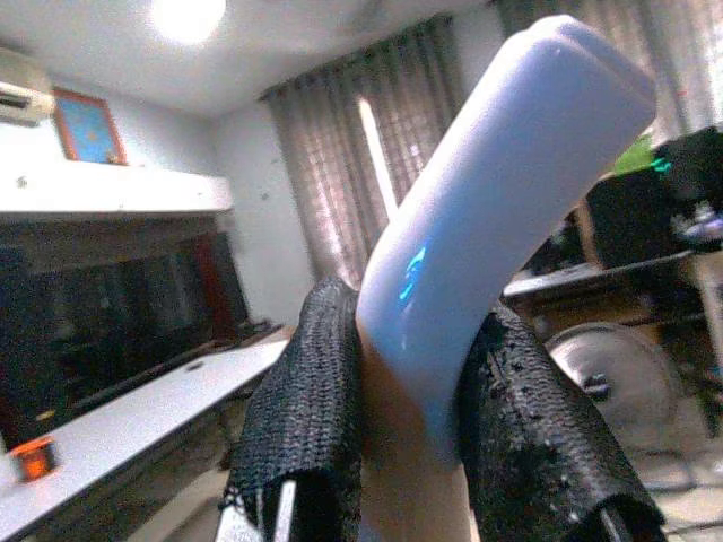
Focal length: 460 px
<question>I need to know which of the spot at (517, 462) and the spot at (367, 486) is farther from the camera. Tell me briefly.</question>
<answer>The spot at (367, 486) sits farther back.</answer>
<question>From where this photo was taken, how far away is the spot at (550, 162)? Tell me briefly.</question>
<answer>About 6.6 centimeters.</answer>
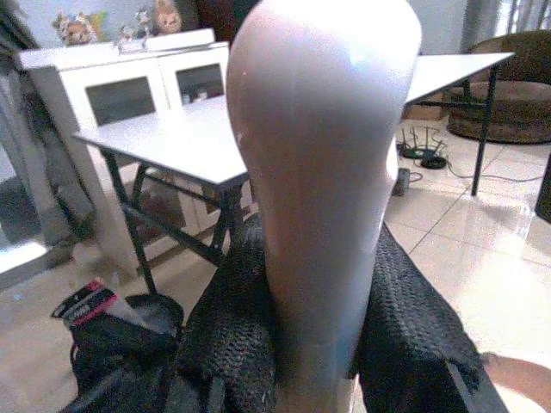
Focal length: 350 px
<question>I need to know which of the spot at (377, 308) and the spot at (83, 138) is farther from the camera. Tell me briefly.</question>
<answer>The spot at (83, 138) sits farther back.</answer>
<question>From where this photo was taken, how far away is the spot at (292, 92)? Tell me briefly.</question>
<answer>About 5.7 centimeters.</answer>
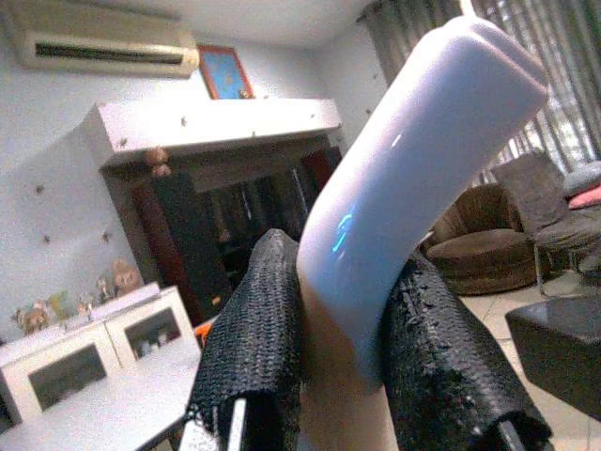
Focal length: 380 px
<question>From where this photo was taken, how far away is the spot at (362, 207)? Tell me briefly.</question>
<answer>About 6.9 centimeters.</answer>
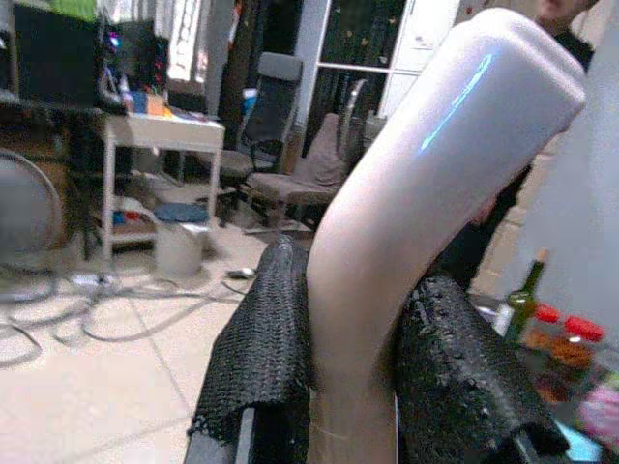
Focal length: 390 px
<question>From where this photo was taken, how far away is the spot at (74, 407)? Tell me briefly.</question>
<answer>About 99.0 centimeters.</answer>
